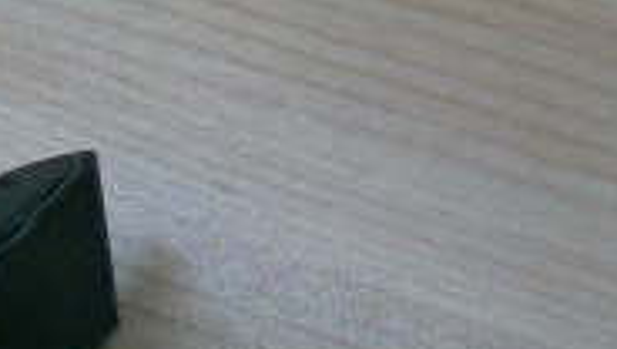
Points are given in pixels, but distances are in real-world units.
1. What is the distance between the spot at 300,270 and the spot at 585,119, measured point to point?
4.7 centimetres.
2. Say the depth of the spot at 350,192.
10.4 centimetres.
3. the spot at 293,109 further than 6 centimetres from cam
Yes.
